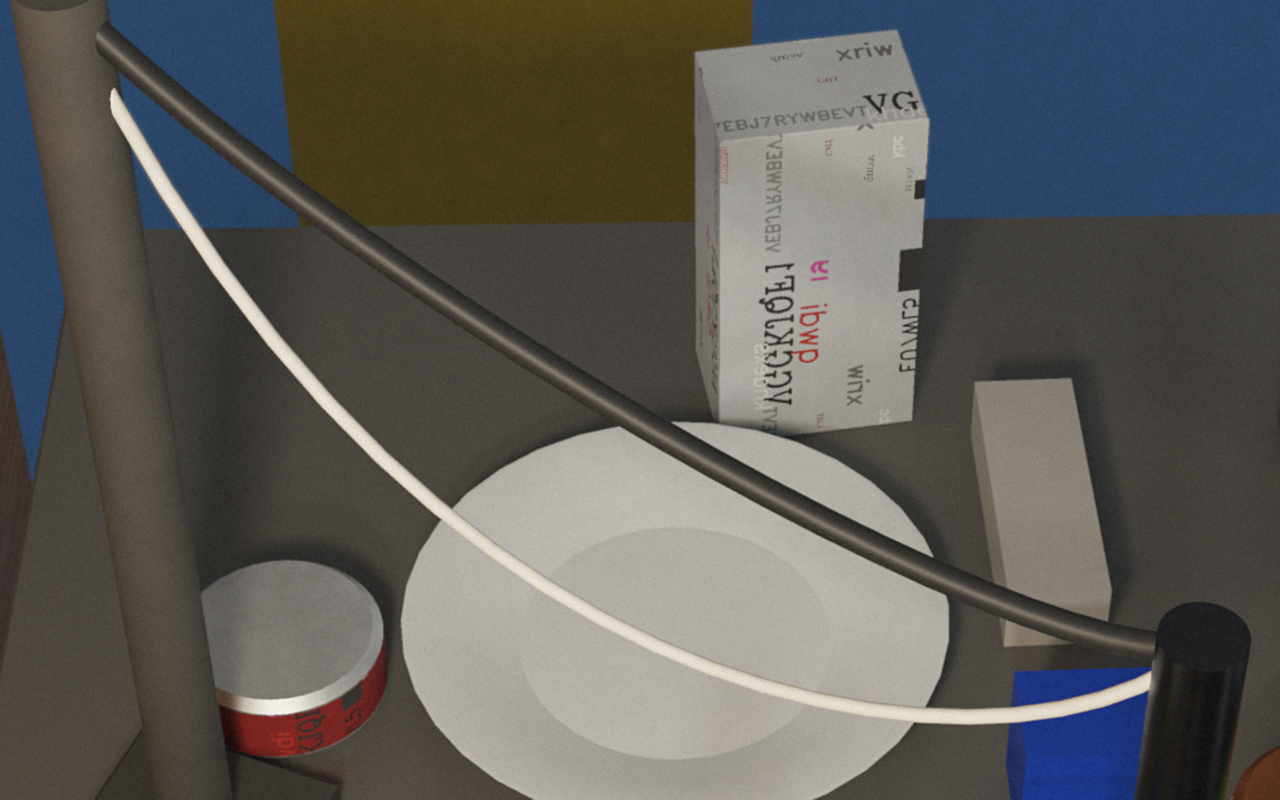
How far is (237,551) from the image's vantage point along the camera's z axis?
4.725 ft

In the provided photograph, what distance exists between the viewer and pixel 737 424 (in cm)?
147.6

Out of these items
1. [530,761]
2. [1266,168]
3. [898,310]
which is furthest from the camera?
[1266,168]

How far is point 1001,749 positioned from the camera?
53.29 inches

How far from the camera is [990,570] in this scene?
1425 millimetres

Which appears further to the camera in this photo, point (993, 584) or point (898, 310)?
point (898, 310)

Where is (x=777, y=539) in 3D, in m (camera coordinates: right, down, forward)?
(0.059, 0.060, 1.432)

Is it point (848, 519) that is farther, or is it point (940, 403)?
point (940, 403)

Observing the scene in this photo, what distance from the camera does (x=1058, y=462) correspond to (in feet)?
4.680

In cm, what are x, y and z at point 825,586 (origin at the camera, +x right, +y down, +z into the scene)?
(7.9, 7.9, 141.2)

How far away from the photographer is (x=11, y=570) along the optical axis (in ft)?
5.495

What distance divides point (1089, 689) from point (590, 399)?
0.332m

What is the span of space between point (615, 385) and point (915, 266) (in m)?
0.163

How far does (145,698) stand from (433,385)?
305 mm

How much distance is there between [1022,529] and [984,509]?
4.8cm

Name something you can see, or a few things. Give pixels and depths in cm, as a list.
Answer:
- box [809, 232]: 140.4 cm
- plate [685, 589]: 141.5 cm

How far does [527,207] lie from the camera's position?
8.811ft

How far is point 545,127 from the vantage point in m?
2.628
